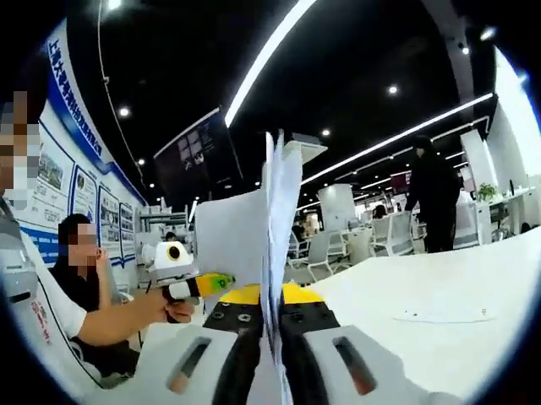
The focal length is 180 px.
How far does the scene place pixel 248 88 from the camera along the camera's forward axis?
1682mm

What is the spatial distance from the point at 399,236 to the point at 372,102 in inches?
94.40

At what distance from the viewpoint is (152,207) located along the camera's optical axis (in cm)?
413.8

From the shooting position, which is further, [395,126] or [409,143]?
[409,143]

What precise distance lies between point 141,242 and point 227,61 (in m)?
4.177

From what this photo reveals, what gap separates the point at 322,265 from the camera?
7.049 ft

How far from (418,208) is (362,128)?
2.160 metres

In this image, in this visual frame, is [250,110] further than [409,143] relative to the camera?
No

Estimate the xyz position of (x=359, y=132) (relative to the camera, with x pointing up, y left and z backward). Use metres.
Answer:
(1.647, -2.033, -3.475)

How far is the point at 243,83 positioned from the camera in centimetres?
159.5

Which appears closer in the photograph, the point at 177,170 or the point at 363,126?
the point at 177,170

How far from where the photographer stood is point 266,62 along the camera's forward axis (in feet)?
4.434

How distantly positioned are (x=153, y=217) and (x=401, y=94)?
6.395 metres

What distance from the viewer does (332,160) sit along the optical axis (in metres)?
4.754

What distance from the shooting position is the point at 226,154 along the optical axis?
0.748 m

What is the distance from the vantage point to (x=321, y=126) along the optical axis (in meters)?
3.218

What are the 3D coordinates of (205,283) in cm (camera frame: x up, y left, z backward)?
(-10.1, 8.3, -20.1)
